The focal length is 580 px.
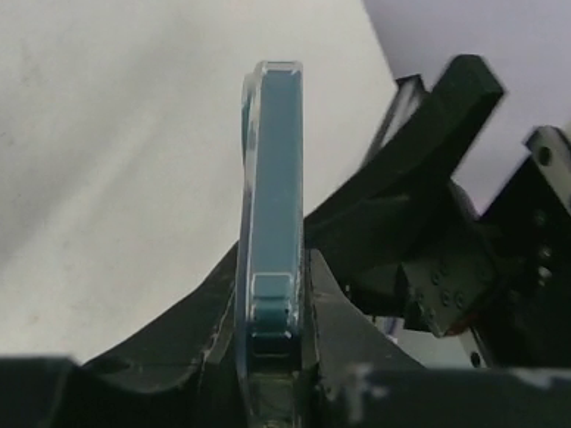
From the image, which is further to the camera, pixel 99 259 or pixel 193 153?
pixel 193 153

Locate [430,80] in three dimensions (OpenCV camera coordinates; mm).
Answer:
(190, -175, 746)

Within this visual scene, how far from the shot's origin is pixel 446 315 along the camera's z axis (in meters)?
0.223

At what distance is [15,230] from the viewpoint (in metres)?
0.311

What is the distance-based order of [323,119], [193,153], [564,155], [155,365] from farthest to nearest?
[323,119], [193,153], [564,155], [155,365]

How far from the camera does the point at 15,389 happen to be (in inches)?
1.36

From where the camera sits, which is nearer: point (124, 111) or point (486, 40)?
point (124, 111)

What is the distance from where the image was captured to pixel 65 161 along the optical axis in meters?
0.336

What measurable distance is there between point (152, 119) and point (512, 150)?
562 millimetres

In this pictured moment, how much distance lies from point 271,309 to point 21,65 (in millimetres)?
278

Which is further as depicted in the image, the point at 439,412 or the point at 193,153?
the point at 193,153

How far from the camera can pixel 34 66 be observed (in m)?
0.319

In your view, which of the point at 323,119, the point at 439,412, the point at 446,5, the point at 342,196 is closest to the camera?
the point at 439,412

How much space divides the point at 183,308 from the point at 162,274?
302mm

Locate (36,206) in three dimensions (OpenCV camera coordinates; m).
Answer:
(-0.137, -0.004, 0.321)

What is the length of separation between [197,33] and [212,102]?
0.052m

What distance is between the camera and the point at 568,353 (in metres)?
0.170

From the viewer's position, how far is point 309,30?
547 mm

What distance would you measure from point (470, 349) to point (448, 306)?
0.019 meters

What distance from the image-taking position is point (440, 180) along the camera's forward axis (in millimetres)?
209

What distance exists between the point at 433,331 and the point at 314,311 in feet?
0.477

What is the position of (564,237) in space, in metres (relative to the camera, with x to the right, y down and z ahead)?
(0.091, 0.008, 0.187)

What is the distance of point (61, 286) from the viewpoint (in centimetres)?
33.4
